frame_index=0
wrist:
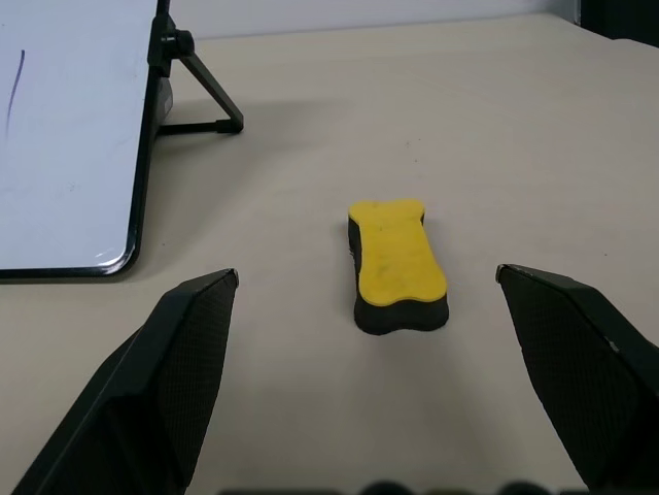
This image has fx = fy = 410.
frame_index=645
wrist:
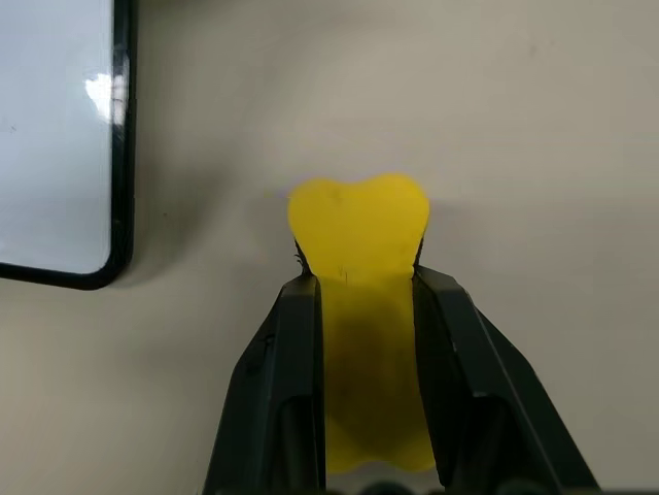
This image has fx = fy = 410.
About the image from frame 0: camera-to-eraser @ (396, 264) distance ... 6.4 in
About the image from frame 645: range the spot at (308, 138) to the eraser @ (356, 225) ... 1.2 in
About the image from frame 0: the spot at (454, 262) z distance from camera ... 7.4 in
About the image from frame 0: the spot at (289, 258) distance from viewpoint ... 7.9 in
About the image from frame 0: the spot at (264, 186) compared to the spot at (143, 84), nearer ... the spot at (143, 84)
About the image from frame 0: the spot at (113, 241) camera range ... 7.1 in
